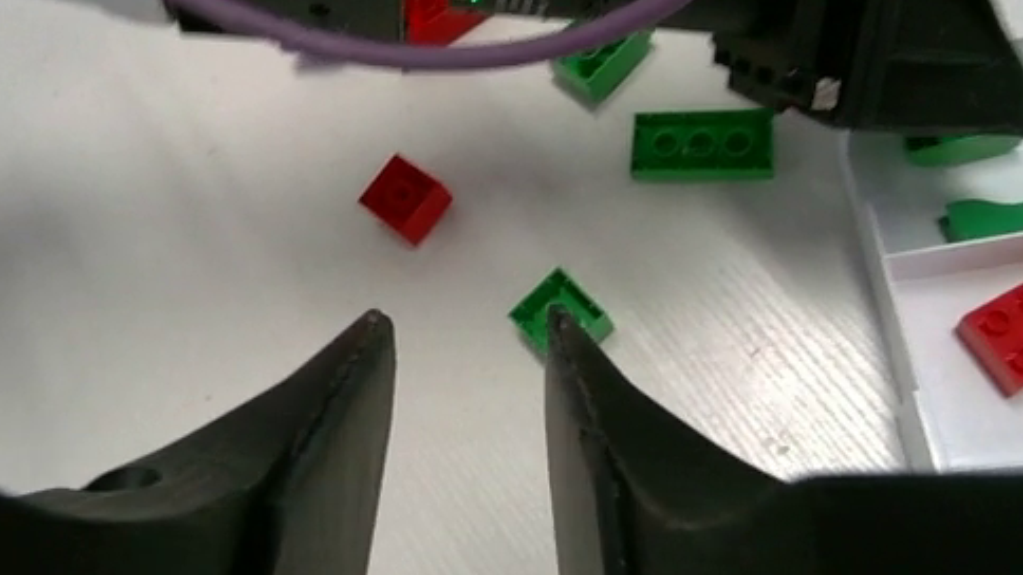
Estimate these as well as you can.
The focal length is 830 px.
If the image were rotated 90 degrees counterclockwise, would the small green brick near 559,288 be above or below the red cube near 404,197?
above
Drag the long green brick near 702,144 horizontally toward the nearest side edge of the frame. Which of its sides is at the back, left or right?
left
A point further along the ray from the small green brick near 559,288 past the red cube near 404,197 lies on which side of the red cube near 404,197, left or right?
left
To set a sponge in the opposite half of the image from the long green brick near 702,144, should the robot put it in the right or left half?
left
